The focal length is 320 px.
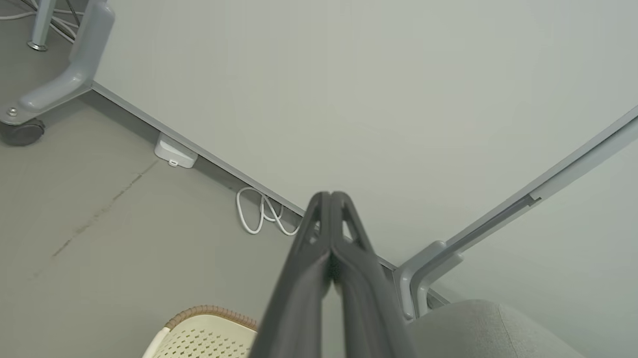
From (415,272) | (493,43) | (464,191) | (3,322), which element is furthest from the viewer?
(415,272)

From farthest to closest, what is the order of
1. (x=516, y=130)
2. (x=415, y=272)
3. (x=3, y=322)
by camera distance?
1. (x=415, y=272)
2. (x=516, y=130)
3. (x=3, y=322)

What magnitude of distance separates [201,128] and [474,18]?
60.7 cm

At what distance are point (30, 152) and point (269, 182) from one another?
45.9 centimetres

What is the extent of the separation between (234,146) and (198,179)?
13.6cm

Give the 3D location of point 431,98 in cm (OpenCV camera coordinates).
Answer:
(23.7, -17.1, 65.4)

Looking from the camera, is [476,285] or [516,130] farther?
[476,285]

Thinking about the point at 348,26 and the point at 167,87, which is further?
the point at 167,87

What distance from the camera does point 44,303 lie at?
457mm

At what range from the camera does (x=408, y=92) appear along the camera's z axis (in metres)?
0.652

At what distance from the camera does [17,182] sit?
0.540 meters

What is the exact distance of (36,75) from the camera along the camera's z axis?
70.9cm

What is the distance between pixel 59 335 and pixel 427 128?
729 mm

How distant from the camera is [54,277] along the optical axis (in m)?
0.485

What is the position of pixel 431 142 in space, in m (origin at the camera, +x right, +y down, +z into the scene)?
(0.259, -0.085, 0.710)

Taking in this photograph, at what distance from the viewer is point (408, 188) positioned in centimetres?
78.4

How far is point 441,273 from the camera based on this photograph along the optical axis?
0.943 meters

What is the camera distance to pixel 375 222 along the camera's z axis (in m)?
0.852

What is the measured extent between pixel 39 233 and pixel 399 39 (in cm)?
69.7

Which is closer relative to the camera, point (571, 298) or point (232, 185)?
point (232, 185)

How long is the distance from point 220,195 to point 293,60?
15.13 inches

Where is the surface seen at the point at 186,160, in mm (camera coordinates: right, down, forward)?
(-319, -46, 792)

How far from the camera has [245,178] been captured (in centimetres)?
79.8
